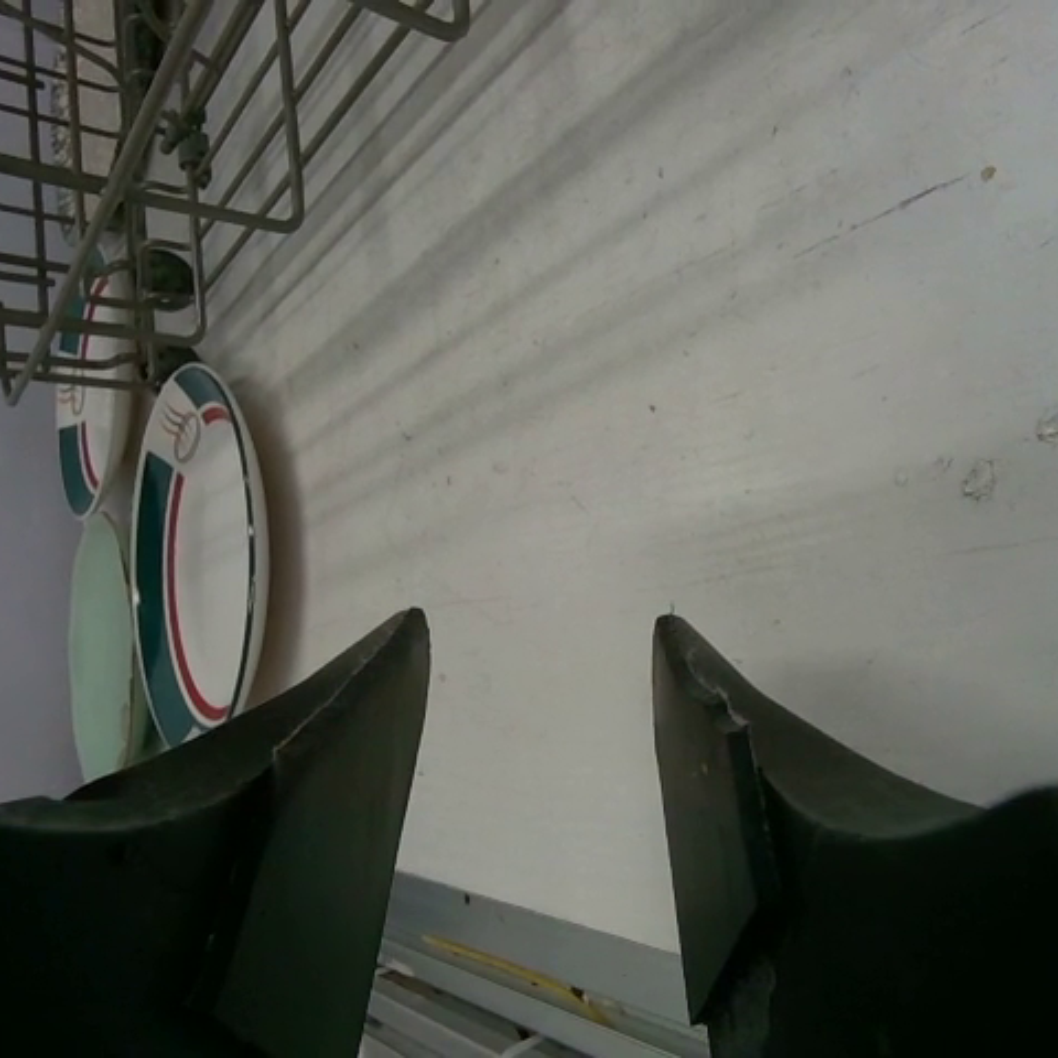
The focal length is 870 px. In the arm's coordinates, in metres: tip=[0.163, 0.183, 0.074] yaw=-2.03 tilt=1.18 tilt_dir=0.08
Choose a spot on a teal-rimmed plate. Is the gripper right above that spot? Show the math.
Teal-rimmed plate: at (201, 552)
Where the gripper would land: (769, 625)
Error right in the picture ≈ -0.376 m
Error up in the picture ≈ 0.020 m
Picture right, in the arm's axes = (cos(yaw), sin(yaw)) = (cos(-2.03), sin(-2.03)) = (-0.443, -0.896)
Picture up, in the arm's axes = (-sin(yaw), cos(yaw)) = (0.896, -0.443)
Move = error right · picture right + error up · picture up = -0.376 · (-0.443, -0.896) + 0.020 · (0.896, -0.443) = (0.184, 0.328) m
Target = tip + move = (0.163, 0.183) + (0.184, 0.328) = (0.347, 0.511) m
Distance to move = √(0.184² + 0.328²) = 0.376 m
Lined up (within 0.02 m)? 0.376 ≥ 0.02, so no
